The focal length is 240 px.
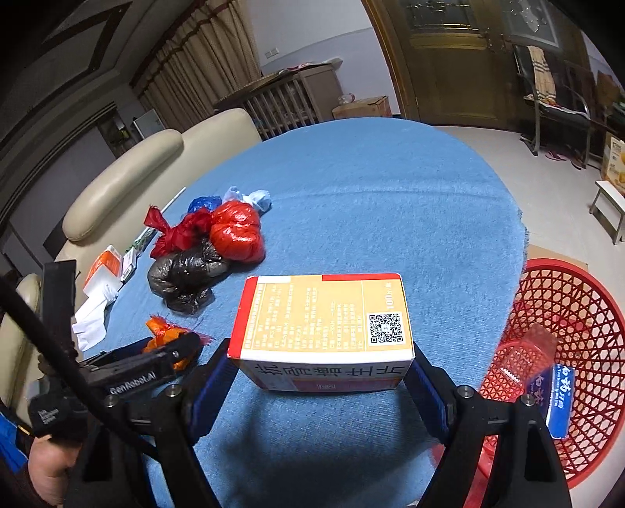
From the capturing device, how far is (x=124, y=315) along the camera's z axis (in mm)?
313

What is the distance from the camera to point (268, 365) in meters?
0.095

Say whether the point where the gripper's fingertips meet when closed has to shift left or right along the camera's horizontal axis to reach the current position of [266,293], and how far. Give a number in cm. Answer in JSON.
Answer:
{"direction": "left", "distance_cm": 2.5}

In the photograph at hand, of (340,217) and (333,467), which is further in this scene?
(340,217)

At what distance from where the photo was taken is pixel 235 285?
9.53 inches

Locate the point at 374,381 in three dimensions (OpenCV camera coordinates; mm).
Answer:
(28, 51, 105)

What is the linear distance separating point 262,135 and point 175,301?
2.366m

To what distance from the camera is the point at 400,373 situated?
0.097 metres

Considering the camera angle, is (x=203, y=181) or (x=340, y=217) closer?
(x=340, y=217)

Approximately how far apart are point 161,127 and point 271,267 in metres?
4.663

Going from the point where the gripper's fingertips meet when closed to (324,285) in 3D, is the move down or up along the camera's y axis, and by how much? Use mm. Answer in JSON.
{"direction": "up", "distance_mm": 31}

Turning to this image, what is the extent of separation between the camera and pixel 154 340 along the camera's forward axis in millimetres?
188

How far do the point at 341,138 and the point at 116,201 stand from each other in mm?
678

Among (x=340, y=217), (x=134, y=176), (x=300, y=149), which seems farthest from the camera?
(x=134, y=176)

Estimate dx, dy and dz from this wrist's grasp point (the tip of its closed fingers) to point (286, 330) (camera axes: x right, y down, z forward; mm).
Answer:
(-14, -13, -29)

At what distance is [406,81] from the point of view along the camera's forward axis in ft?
5.318

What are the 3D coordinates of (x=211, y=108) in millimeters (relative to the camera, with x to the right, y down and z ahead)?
(-1506, -2400, 2610)

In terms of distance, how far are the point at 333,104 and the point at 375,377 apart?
242.9 centimetres

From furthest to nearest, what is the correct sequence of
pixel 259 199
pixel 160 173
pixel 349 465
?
pixel 160 173, pixel 259 199, pixel 349 465

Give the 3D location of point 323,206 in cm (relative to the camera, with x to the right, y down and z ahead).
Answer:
(0.9, -8.2, 28.0)

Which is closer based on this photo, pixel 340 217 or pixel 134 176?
pixel 340 217

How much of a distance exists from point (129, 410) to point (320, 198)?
0.950 ft

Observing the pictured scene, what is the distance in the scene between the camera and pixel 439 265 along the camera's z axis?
0.170 m

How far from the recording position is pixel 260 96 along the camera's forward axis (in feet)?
5.595

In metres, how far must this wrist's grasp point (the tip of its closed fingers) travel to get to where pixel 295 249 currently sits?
0.132

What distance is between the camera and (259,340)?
9.7cm

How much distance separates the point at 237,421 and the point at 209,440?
0.105 feet
